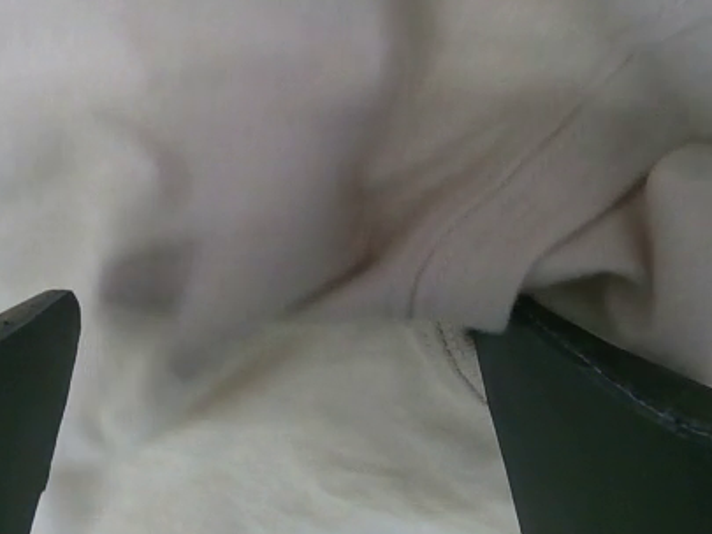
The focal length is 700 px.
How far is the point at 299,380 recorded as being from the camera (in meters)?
0.17

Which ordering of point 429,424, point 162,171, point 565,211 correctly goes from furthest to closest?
1. point 429,424
2. point 162,171
3. point 565,211

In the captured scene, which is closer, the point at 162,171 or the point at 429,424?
the point at 162,171

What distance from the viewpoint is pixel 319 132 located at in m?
0.13

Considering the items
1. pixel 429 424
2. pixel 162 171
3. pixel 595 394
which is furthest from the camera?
pixel 429 424

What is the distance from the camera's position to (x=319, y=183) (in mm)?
139

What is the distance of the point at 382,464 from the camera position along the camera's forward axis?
17.3cm

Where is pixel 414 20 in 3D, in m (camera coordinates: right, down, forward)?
(0.011, -0.045, 0.125)

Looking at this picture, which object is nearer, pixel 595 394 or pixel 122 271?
pixel 595 394

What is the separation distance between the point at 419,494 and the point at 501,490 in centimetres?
1.9

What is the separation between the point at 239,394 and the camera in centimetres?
17.3

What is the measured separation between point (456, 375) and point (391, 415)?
1.9cm

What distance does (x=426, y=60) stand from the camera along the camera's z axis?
0.418 feet

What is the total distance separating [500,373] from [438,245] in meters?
0.03

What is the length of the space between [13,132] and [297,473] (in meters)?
0.11

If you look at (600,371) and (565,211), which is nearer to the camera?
(600,371)

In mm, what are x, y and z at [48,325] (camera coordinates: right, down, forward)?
(-58, 11, 128)

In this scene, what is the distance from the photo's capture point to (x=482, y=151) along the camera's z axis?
0.424 ft

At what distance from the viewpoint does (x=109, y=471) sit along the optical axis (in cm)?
19.2

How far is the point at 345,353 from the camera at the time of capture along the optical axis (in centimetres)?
16.2

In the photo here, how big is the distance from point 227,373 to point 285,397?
0.60 inches

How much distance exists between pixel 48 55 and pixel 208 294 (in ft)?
0.20

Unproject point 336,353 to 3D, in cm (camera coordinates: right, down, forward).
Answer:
(-0.5, 2.0, 16.3)
